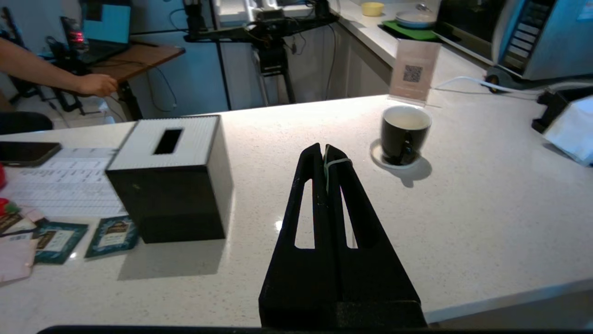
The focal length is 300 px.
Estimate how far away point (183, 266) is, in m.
0.434
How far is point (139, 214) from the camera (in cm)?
41.4
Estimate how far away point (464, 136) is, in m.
0.683
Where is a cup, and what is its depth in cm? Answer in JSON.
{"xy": [405, 134], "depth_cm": 54.6}
